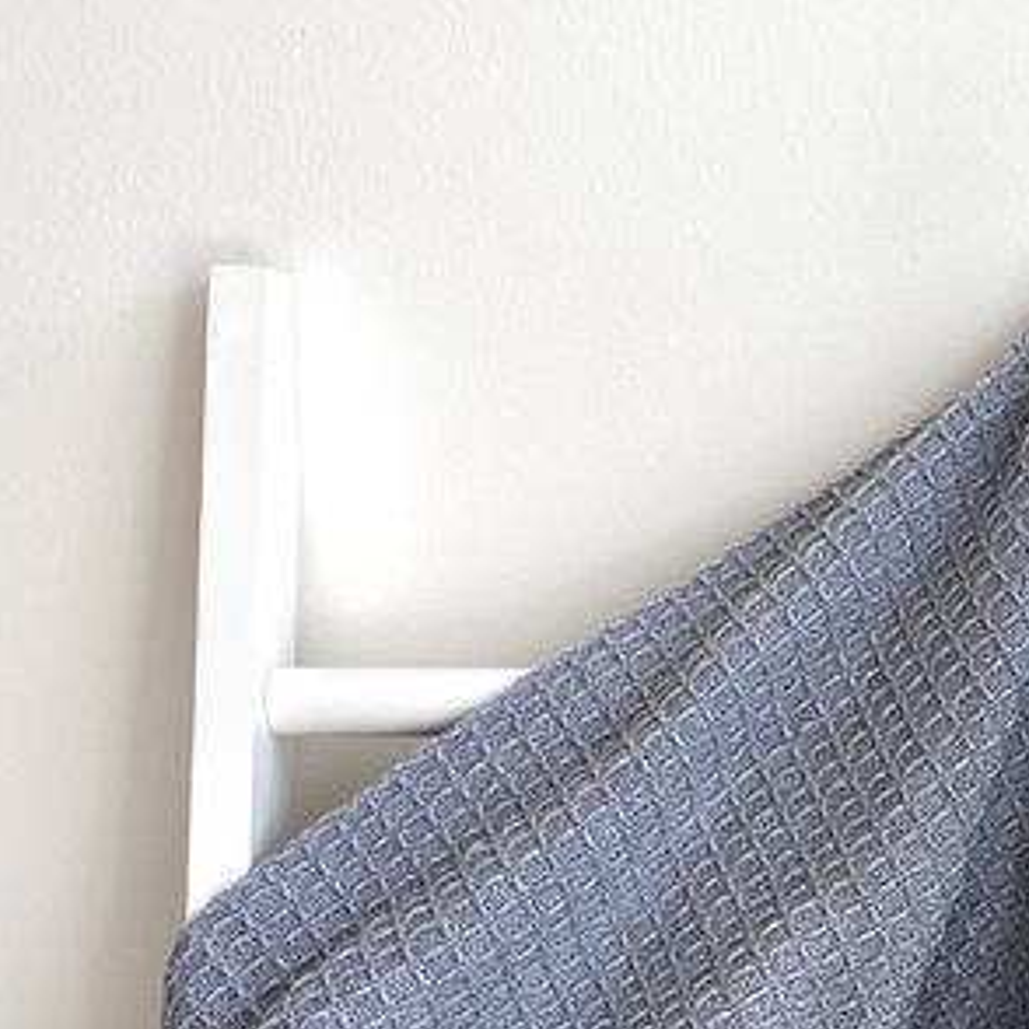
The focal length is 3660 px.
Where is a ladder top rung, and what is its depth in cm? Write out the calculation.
Position in the image: (376, 698)
Edge pixels: (260, 708), (526, 670)
Span in the image = √((526 − 260)² + (708 − 670)²) = 269 px
True span ≈ 13.6 cm
Distance from the camera = focal length × true span / span in the image = 3660 × 13.6 / 269 = 185.0 cm
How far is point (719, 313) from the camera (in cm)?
189.1
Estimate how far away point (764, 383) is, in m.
1.896
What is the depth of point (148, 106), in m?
1.885
